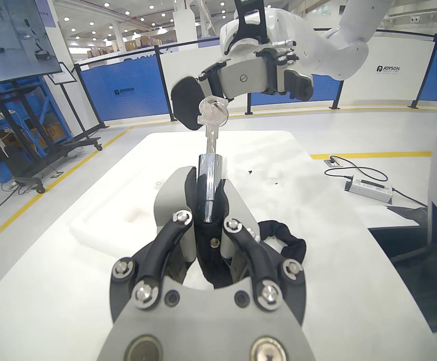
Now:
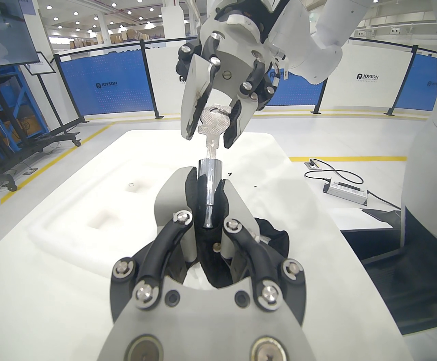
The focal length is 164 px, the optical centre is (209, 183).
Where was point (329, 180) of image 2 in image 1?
[351, 178]
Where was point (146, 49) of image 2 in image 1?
[160, 54]
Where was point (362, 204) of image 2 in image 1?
[386, 202]
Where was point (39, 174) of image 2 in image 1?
[64, 177]
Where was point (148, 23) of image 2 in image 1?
[160, 28]
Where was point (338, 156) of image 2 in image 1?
[359, 152]
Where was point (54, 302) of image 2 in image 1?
[94, 289]
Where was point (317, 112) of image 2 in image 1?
[336, 107]
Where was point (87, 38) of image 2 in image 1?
[103, 47]
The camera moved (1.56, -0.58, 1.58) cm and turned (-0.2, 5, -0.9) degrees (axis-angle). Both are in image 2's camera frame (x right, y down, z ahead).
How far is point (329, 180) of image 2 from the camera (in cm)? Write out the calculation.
Same point in image 1: (351, 178)
Lens distortion: too large to triangulate
Depth by eye ≈ 128.2 cm
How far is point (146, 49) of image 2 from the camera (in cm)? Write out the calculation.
Same point in image 1: (160, 54)
Lens distortion: too large to triangulate
Depth by eye ≈ 240.9 cm
